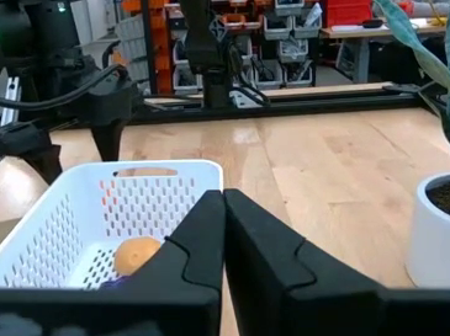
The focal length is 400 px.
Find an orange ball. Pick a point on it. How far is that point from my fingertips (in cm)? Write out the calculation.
Where the fingertips would meet: at (219, 204), depth: about 10.9 cm
Orange ball: at (137, 250), depth: about 31.6 cm
Ahead = object depth - fingertip depth = 31.6 - 10.9 = 20.7 cm
Right of the fingertips: about -4.5 cm
Down from the fingertips: about 7.2 cm
Distance = sqrt(ahead^2 + right^2 + down^2) = sqrt(20.7^2 + (-4.5)^2 + 7.2^2) = 22.4 cm
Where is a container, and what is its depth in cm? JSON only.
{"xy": [112, 202], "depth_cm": 37.6}
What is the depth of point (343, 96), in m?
0.732
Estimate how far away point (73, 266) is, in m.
0.355
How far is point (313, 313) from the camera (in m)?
0.048
